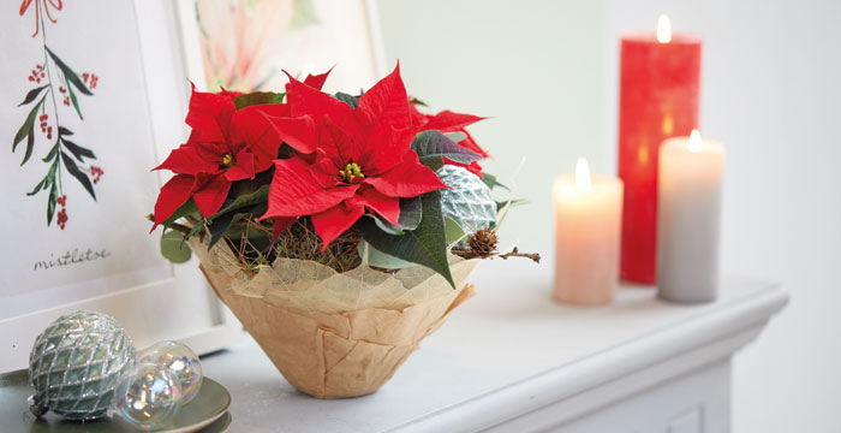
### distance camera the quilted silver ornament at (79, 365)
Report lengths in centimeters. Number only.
83.9

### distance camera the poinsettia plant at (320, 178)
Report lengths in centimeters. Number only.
85.4

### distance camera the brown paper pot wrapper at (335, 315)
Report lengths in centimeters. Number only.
89.6

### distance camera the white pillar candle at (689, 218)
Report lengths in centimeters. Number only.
121.2

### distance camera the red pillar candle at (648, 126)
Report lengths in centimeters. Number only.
126.4

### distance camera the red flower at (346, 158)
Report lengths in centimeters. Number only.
87.7

